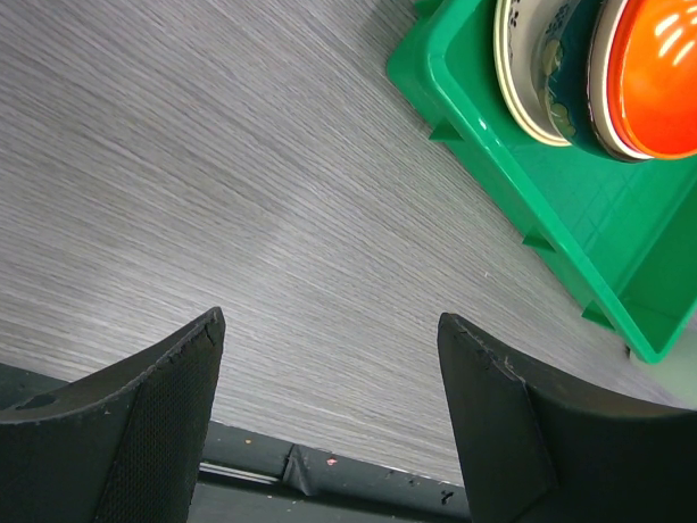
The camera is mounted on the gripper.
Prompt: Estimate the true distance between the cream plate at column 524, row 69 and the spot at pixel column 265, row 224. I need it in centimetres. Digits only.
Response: 18.6

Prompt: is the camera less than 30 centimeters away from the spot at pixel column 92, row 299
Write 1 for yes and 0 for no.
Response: 1

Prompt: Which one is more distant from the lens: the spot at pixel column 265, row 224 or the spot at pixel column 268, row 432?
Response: spot at pixel column 268, row 432

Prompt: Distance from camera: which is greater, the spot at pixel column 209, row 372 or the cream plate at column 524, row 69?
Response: cream plate at column 524, row 69

